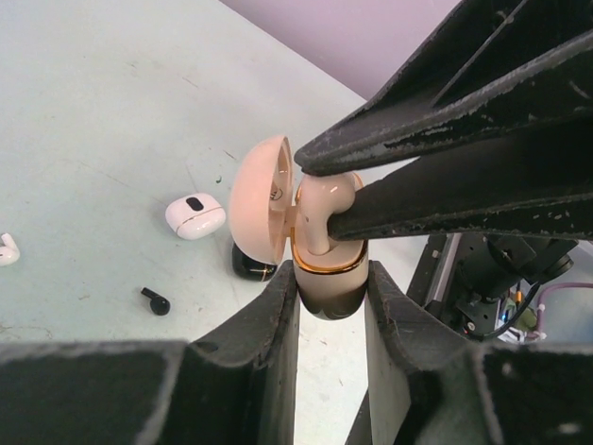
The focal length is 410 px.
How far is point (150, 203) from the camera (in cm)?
40.3
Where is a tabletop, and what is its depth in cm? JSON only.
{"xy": [81, 105], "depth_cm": 44.6}
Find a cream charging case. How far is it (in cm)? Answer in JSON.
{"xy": [329, 292], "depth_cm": 11.3}
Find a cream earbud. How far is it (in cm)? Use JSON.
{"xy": [325, 211], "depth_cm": 10.8}
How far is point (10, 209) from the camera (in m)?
0.341
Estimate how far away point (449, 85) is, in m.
0.099
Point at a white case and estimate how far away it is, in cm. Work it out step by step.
Pixel: (194, 216)
Endpoints: (171, 228), (219, 203)
Size in the image = sqrt((219 - 171)^2 + (228 - 203)^2) = 54 px
Physical size ≈ 5.3 cm
Depth = focal length * physical size / size in the image = 410 * 5.3 / 54 = 40.2 cm
